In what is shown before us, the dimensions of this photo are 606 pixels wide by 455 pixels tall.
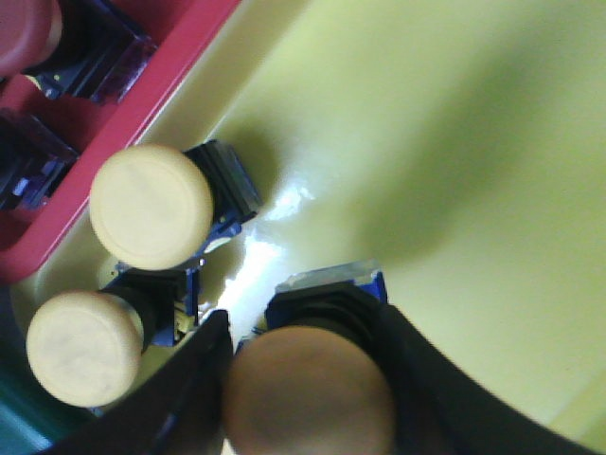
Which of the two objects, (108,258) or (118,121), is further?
(108,258)

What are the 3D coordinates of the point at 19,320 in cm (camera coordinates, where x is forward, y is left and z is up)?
(20.1, 12.0, -4.5)

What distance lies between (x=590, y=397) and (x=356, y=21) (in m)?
0.196

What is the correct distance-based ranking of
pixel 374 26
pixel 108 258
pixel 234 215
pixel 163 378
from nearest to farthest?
pixel 163 378, pixel 234 215, pixel 374 26, pixel 108 258

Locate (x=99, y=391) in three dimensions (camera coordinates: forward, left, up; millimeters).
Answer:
(151, 64, -56)

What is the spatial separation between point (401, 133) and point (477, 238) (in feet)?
0.188

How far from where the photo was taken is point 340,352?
0.301 feet

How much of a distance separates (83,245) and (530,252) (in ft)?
0.646

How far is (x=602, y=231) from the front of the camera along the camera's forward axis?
0.201 meters

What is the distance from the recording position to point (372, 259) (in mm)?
213

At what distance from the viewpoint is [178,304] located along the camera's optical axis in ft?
0.621

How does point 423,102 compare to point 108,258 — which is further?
point 108,258

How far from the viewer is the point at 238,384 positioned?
9.1cm

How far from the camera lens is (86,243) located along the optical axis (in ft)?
0.687

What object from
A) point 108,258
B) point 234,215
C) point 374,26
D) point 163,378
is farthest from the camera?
point 108,258

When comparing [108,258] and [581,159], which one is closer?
[581,159]

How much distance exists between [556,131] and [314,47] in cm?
10.8

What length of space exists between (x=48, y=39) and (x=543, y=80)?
7.31 inches

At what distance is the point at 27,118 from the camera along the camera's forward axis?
0.212 meters

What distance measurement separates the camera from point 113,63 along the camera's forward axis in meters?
0.185

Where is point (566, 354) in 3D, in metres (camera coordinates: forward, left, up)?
(0.209, -0.118, -0.061)

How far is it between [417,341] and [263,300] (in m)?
0.136

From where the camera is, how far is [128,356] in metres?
0.150
